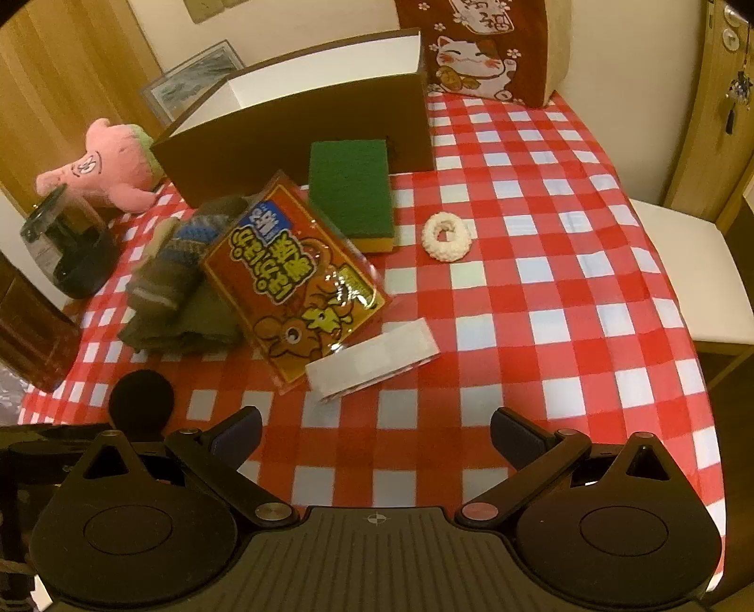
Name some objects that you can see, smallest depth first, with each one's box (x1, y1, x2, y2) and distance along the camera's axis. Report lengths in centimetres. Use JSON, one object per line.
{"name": "white rectangular packet", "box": [306, 318, 439, 401], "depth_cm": 23.3}
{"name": "red snack package", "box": [202, 172, 391, 391], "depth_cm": 26.3}
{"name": "black round object", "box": [108, 369, 174, 442], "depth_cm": 26.6}
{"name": "folded green cloth", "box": [119, 280, 242, 353], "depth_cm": 27.4}
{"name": "white ring", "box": [422, 212, 472, 262], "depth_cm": 27.8}
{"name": "folded green cloth", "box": [127, 196, 249, 320], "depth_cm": 27.9}
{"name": "green sponge", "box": [309, 140, 394, 253], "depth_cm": 28.2}
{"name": "brown box", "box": [152, 28, 434, 208], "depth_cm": 31.3}
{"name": "pink plush toy", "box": [36, 118, 164, 213], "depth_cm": 41.6}
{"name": "framed picture", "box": [141, 40, 244, 126], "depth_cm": 50.1}

